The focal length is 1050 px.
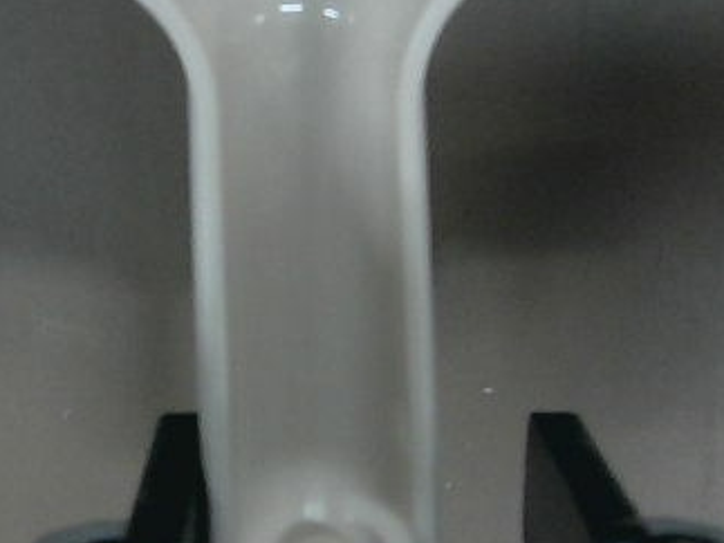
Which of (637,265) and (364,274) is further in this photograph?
(637,265)

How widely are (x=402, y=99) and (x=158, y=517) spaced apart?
2.62 inches

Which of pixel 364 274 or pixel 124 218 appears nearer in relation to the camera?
pixel 364 274

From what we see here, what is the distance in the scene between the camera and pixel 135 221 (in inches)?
8.16

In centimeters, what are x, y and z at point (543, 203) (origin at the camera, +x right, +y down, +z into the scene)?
(3.6, -1.4, 21.2)

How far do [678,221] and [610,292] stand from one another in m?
0.020

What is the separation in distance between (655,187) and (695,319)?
1.21 inches

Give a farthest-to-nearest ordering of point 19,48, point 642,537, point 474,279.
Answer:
1. point 474,279
2. point 19,48
3. point 642,537

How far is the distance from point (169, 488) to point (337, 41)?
67mm

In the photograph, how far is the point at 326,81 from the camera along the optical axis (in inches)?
5.95

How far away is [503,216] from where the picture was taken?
0.696 feet

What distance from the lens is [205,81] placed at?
0.469 feet

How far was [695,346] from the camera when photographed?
225 mm

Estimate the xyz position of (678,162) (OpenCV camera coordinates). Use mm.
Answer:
(62, -22, 211)

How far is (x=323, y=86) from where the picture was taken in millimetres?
151

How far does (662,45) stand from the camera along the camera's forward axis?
0.202m

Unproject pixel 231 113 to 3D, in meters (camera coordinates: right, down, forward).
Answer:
(-0.019, -0.023, 0.148)

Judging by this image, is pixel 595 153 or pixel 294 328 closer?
pixel 294 328

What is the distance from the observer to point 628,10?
7.86 inches

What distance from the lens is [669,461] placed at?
23.4cm

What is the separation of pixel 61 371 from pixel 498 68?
4.27 inches

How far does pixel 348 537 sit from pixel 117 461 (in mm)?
83

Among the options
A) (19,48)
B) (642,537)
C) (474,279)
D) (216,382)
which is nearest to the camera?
(642,537)
